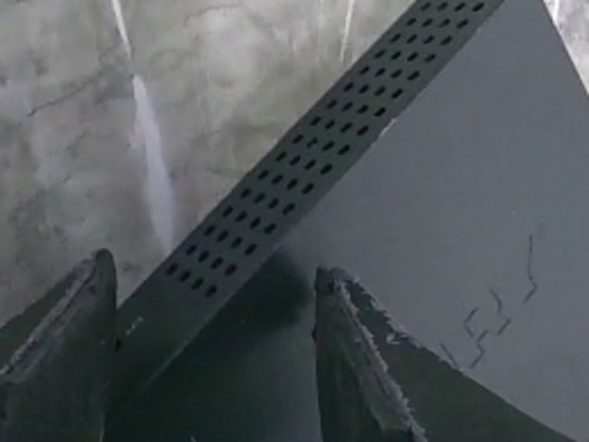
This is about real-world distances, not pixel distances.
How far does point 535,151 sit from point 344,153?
0.148ft

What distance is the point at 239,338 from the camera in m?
0.152

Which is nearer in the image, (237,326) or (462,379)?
(462,379)

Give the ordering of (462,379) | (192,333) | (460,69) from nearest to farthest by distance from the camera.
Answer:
(462,379) < (192,333) < (460,69)

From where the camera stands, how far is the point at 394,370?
0.324ft

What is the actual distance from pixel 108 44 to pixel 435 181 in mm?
66

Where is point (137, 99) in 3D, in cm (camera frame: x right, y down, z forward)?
(-2.8, -2.2, 15.8)

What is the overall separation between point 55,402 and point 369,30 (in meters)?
0.108

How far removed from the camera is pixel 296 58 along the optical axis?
0.175 m

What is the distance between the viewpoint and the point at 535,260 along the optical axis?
7.45 inches

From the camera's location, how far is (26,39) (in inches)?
5.70

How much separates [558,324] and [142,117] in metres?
0.101

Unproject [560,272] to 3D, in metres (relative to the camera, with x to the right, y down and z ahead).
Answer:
(0.057, 0.011, 0.194)

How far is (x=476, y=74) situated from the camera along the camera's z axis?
17.1 centimetres

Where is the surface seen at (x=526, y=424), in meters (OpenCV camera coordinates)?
(0.022, 0.019, 0.086)

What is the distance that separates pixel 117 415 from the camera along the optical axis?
0.467 feet

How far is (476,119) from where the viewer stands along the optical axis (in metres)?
0.173

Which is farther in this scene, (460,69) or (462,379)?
(460,69)

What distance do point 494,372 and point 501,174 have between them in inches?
1.64

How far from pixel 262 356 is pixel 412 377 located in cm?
6.1

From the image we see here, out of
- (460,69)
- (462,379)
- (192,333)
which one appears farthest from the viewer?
(460,69)

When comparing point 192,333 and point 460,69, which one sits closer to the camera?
point 192,333

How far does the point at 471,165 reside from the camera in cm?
17.5
